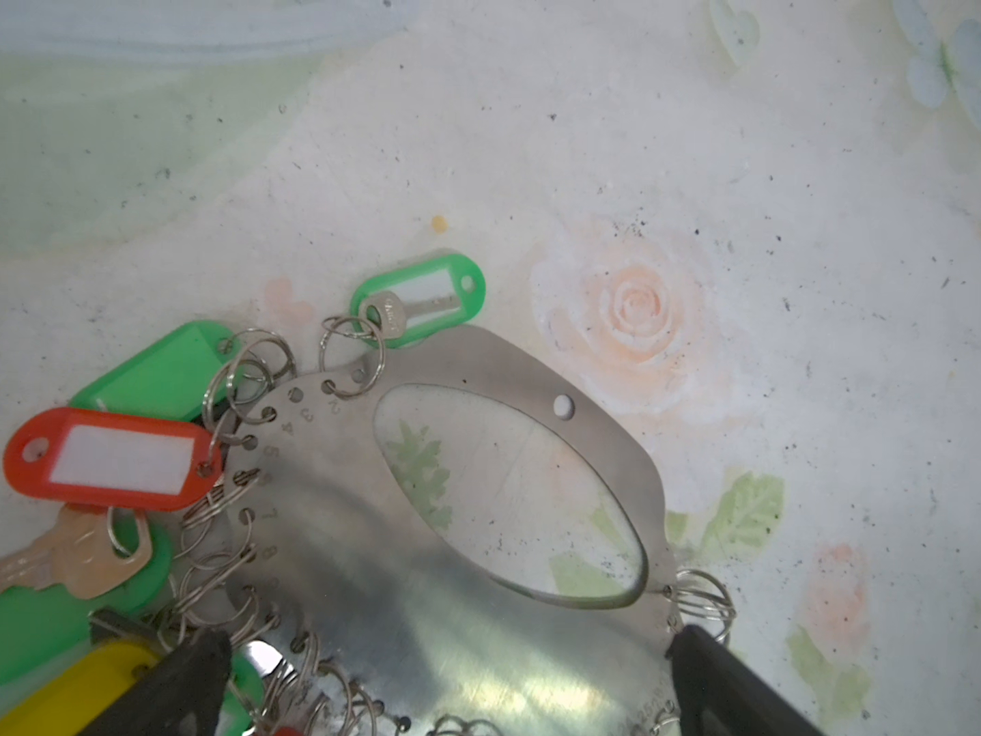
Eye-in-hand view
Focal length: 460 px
Prompt: what's the forward distance to the brass key seen at x=24, y=568 from the fingertips along the gripper's pointing direction
(Unit: cm) Use a full sentence.
Response: Counting only the direction the gripper points, the brass key seen at x=24, y=568 is ahead of the jaw tips by 2.2 cm.

Prompt: From where this photo was taken, how far away is the yellow tag seen at x=24, y=732? (Unit: cm) Use a full sentence.
Response: The yellow tag seen at x=24, y=732 is at a depth of 10.1 cm.

Prompt: What's the left-right and up-down distance between where the gripper is pointing and the yellow tag seen at x=24, y=732? (Unit: cm) Use a full sentence.
Response: Aiming the tool tip at the yellow tag seen at x=24, y=732 without moving forward requires 9.3 cm left and 2.0 cm down.

